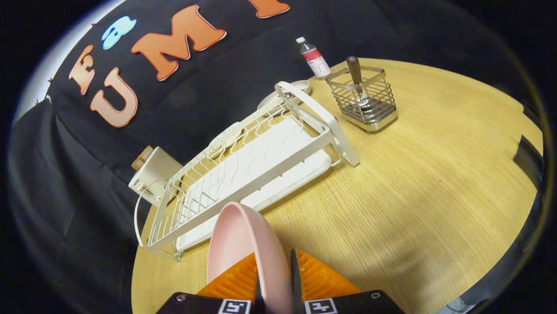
distance camera the white box at (154,173)
(A) 19.5 inches (B) 9.0 inches

A

From the viewpoint of this shot, is the small bottle at (314,58) under 40 inches away?
(A) No (B) Yes

B

How far is the wooden table at (421,201) from where the picture was taken?
(A) 6.1 inches (B) 13.2 inches

A

Depth of the point at (298,134) from the viewer?
(A) 8.3 inches (B) 15.5 inches (C) 29.1 inches (D) 54.4 inches

B

distance from camera to the point at (257,202)?
(A) 45.0 inches (B) 22.5 inches (C) 11.2 inches (D) 90.2 inches

C

What depth would a depth sensor at the camera report for the point at (149,275)?
(A) 20.2 inches (B) 12.5 inches

B

Relative to the camera, is the point at (306,36) nearer than the point at (310,50)?
(A) Yes (B) No

B

Who's closer to the camera, the point at (128,196) or the point at (386,177)?
(A) the point at (128,196) (B) the point at (386,177)

B

